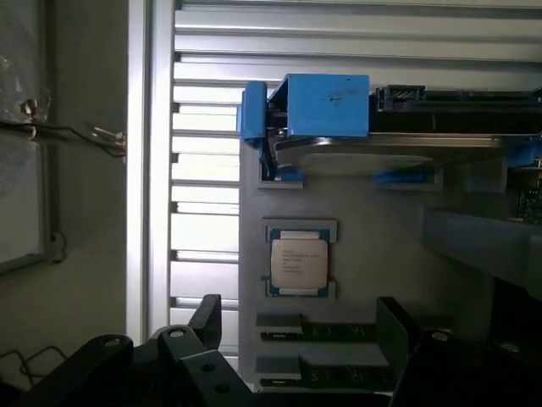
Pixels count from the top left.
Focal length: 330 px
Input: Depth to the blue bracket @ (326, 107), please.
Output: ~10.6 centimeters
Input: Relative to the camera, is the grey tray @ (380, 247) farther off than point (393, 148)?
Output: Yep
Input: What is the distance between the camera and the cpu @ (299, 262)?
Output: ~25.1 centimeters
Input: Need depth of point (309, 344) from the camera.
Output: ~24.1 centimeters
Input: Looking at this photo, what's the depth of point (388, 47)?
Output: ~25.9 centimeters
